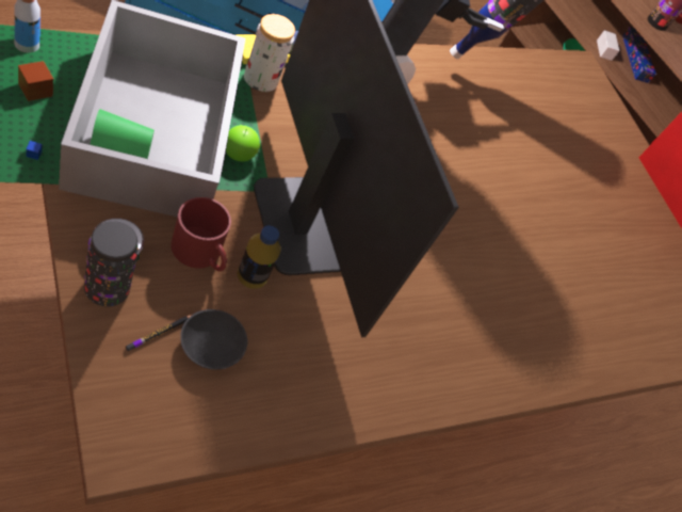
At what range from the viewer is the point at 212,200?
135.0 cm

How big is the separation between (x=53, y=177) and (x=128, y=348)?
14.14 inches

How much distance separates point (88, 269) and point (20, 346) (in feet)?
2.934

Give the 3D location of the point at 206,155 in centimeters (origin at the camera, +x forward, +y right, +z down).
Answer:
(151.3, -26.0, -19.4)

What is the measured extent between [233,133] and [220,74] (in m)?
0.197

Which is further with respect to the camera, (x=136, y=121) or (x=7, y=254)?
(x=7, y=254)

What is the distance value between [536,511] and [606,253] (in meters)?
0.843

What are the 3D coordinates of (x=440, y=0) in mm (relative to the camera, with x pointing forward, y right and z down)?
(1511, 192, -492)

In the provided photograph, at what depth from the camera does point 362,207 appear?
4.115 ft

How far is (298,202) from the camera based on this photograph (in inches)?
56.61

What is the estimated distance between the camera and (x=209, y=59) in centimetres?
158.8

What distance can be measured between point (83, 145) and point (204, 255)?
26.6cm

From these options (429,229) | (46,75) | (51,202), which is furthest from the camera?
(46,75)

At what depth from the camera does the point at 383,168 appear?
1183 millimetres

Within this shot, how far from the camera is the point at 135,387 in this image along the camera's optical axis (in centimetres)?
121.3

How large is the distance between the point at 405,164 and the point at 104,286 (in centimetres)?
50.1

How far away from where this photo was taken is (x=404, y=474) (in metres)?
2.109

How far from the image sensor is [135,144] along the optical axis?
4.579 ft

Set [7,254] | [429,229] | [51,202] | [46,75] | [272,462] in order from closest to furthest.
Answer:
[429,229], [272,462], [51,202], [46,75], [7,254]

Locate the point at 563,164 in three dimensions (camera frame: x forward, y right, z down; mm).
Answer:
(1847, 523, -215)

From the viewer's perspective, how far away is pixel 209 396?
124.3cm

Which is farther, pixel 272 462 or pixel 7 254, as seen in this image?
pixel 7 254
